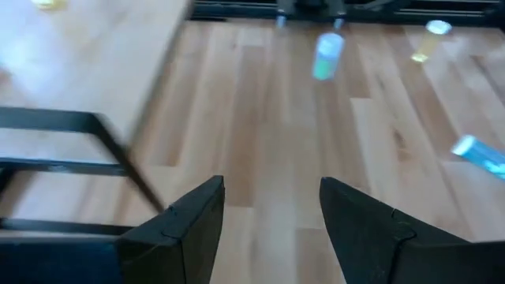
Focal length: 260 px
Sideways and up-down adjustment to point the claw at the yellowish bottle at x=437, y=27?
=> Right: 10.0in and up: 3.5in.
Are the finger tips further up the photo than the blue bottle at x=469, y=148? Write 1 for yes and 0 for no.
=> 0.
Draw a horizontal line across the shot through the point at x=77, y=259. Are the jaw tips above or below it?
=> Above.
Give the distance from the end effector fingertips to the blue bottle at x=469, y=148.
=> About 11.9in.
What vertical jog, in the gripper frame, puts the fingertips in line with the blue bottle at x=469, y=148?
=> Down: 2.0in.
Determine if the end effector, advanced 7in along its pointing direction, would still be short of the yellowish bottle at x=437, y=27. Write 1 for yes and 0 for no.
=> 1
